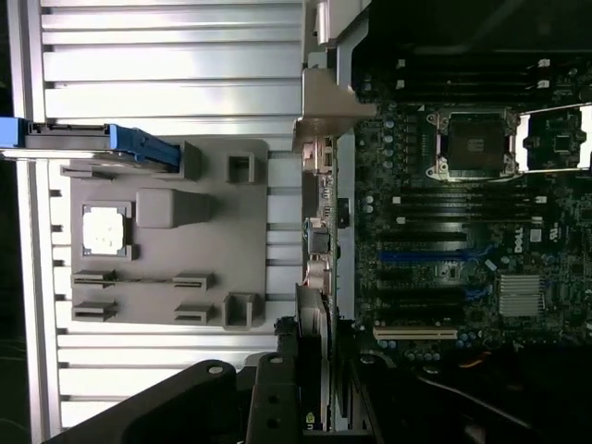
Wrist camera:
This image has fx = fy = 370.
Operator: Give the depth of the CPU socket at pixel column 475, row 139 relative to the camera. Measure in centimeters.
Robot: 37.6 cm.
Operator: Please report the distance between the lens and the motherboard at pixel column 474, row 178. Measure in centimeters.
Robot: 37.9 cm.
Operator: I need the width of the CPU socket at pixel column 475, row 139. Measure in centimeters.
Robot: 8.0 cm.
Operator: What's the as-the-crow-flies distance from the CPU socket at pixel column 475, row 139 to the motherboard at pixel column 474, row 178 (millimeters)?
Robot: 40 mm.
